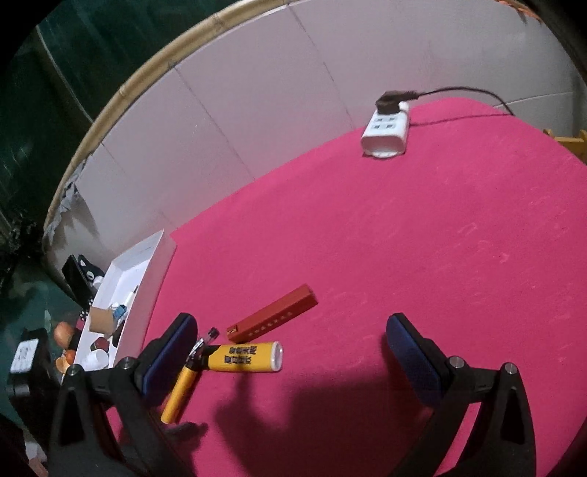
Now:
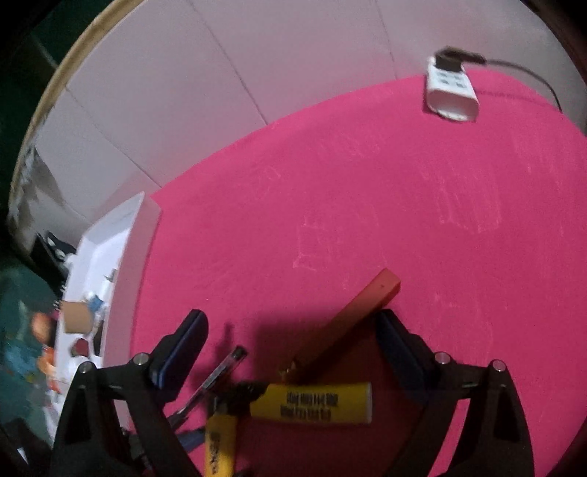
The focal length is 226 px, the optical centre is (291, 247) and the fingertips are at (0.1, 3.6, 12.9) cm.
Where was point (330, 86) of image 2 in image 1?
[299, 144]
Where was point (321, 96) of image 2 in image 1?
[293, 153]
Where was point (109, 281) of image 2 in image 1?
[133, 293]
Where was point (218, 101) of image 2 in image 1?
[216, 163]
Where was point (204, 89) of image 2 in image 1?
[205, 154]
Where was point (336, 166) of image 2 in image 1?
[288, 209]
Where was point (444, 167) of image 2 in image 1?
[361, 199]
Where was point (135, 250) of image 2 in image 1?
[154, 273]
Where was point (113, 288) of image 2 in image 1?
[134, 300]
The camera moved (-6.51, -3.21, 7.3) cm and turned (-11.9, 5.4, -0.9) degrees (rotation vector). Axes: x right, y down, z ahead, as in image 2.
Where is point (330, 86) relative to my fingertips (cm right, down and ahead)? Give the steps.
Match in image 1: (299, 144)
Lens distortion: too large to triangulate
Depth ≈ 22.9 cm
Right of the camera ≈ 5.0 cm
Down from the camera ≈ -20.4 cm
From the fingertips = (right, down, depth) − fingertips = (5.0, -20.4, 22.9) − (0.1, 3.6, 12.9) = (4.9, -24.0, 10.0) cm
Between the fingers? no
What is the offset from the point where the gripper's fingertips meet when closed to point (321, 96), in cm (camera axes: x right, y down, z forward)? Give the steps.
Match in image 1: (293, 153)
Lens distortion: too large to triangulate
Depth ≈ 23.9 cm
Right of the camera ≈ 3.9 cm
Down from the camera ≈ -19.3 cm
From the fingertips = (right, down, depth) − fingertips = (3.9, -19.3, 23.9) − (0.1, 3.6, 12.9) = (3.8, -22.9, 11.0) cm
Between the fingers? no
